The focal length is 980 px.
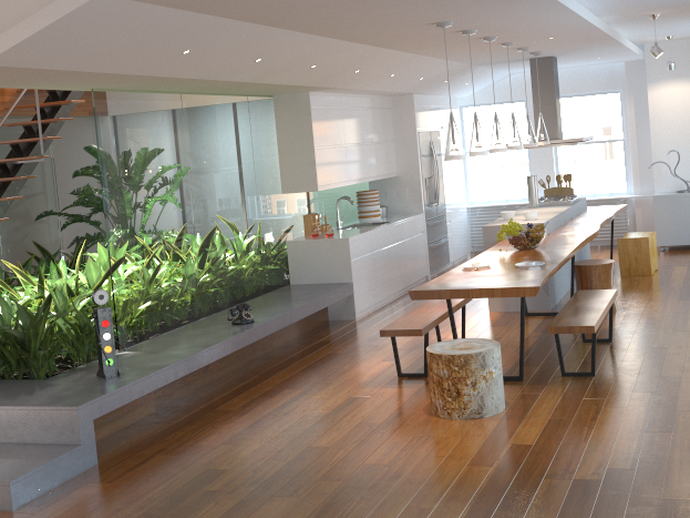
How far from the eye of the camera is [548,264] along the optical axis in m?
7.22

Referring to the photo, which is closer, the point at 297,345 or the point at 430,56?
the point at 297,345

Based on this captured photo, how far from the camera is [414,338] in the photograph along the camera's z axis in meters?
8.51

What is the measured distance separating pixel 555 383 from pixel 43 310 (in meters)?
3.68

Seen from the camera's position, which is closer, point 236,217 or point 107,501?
point 107,501

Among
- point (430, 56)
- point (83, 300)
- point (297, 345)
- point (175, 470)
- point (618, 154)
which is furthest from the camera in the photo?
point (618, 154)

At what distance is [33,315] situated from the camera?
22.7 feet

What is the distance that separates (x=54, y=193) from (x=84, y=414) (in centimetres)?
517

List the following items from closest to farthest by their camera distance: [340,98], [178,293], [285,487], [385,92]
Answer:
[285,487] < [178,293] < [340,98] < [385,92]

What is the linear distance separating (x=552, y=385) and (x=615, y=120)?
312 inches

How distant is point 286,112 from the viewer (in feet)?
31.8

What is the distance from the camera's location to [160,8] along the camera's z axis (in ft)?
17.1

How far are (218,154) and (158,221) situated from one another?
116 cm

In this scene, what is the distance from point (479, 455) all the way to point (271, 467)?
1.13 m

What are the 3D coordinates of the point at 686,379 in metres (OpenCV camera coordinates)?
(2.22, 0.79, 6.36)

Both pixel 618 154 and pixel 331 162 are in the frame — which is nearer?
pixel 331 162

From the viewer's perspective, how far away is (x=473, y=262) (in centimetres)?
774

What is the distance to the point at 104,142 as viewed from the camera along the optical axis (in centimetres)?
714

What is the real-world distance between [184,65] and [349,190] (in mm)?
5183

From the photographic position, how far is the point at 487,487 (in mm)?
4810

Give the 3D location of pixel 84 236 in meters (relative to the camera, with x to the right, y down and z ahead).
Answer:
(-2.83, -0.25, 10.86)

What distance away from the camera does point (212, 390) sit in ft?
24.1

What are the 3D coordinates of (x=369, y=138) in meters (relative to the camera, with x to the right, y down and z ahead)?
(0.28, -1.37, 11.08)
